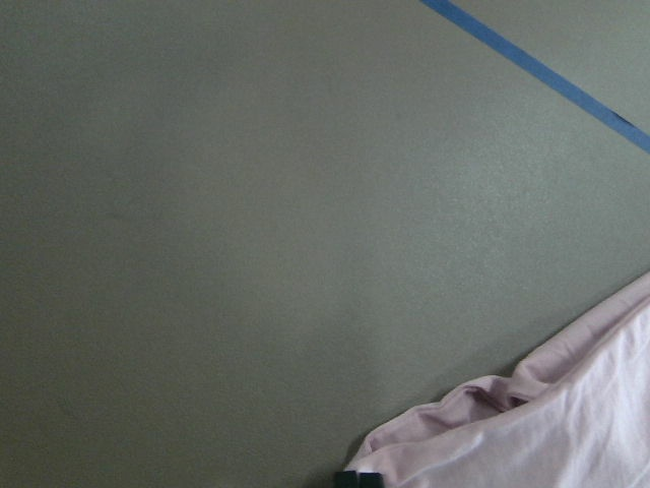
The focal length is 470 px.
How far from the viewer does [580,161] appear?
9.13 inches

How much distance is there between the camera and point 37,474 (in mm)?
145

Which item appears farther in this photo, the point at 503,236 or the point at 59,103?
the point at 503,236

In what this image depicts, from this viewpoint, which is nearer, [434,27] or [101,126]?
[101,126]

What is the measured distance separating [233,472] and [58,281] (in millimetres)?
88

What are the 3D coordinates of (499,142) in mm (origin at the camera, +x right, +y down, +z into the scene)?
(81, -49, 222)

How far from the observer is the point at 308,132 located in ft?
0.648

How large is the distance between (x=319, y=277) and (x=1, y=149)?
12.2 cm

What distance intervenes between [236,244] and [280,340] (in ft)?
0.130

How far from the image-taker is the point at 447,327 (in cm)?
19.3

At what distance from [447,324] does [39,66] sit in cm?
18.5

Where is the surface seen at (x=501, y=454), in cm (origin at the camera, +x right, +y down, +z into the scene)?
(6.8, 8.0, 18.2)

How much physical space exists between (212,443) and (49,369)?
0.192 ft

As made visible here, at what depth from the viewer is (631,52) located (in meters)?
0.259

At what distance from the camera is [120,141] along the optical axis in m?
0.177

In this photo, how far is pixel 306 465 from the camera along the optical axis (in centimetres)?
16.7

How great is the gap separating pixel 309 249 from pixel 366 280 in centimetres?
2.6

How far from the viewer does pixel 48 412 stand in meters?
0.150

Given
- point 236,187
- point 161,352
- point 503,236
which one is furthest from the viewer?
point 503,236

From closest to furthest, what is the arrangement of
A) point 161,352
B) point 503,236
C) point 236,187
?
point 161,352, point 236,187, point 503,236

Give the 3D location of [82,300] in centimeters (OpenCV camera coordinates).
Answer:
(-8.3, 1.8, 16.2)

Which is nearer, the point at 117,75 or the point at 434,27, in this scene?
the point at 117,75

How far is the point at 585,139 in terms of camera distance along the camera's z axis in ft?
0.775
